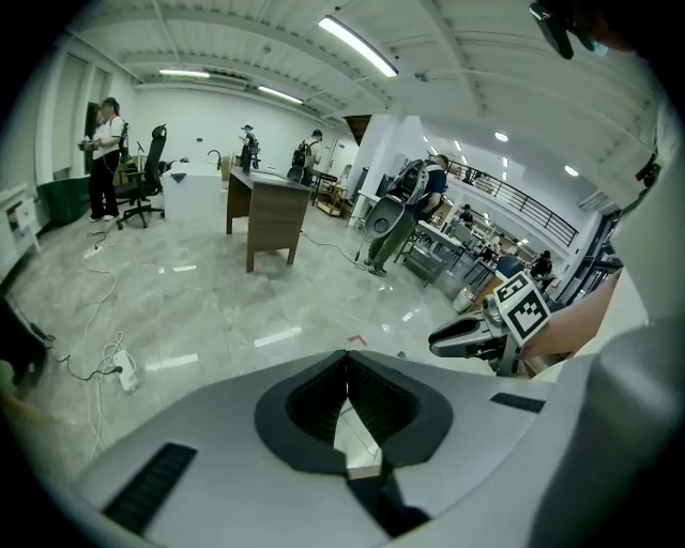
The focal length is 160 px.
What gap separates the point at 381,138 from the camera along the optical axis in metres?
2.63

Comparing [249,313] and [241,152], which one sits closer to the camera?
[249,313]

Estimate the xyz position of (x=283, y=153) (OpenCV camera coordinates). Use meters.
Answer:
(-1.805, -3.587, 4.062)

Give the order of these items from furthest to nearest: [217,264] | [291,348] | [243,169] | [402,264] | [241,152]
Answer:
[241,152], [402,264], [217,264], [243,169], [291,348]

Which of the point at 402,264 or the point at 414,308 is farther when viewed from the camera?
the point at 402,264

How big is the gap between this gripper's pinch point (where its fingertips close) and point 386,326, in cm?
132.2

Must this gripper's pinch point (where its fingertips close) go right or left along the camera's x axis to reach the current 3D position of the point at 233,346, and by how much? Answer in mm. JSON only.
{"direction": "left", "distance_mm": 607}

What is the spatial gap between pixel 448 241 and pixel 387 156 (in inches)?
85.37

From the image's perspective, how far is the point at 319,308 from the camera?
1222mm

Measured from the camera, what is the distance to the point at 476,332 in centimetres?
20.3

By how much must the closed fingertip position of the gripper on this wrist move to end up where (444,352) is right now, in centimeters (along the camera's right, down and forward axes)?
(15.4, 7.5, 10.9)

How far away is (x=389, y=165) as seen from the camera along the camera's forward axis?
3088 millimetres

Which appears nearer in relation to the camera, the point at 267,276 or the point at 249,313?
the point at 249,313

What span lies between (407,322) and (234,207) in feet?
6.84

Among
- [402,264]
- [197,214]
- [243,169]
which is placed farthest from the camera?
[402,264]

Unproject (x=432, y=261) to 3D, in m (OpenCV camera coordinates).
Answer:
(1.482, -0.179, 2.469)

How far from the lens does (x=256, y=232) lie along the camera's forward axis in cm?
108.4

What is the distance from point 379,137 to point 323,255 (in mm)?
3203

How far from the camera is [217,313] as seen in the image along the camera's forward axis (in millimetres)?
851

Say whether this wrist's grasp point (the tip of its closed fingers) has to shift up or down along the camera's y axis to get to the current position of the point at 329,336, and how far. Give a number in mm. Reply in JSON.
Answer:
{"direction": "down", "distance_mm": 380}

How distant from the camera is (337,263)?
1.88 m

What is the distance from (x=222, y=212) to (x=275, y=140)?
3477 millimetres

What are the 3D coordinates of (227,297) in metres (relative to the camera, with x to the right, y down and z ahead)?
(-0.799, 0.170, 0.974)

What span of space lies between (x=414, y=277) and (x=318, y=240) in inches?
61.38

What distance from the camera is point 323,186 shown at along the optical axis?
3824 millimetres

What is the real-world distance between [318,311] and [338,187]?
319.9cm

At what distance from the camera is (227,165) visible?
3138 millimetres
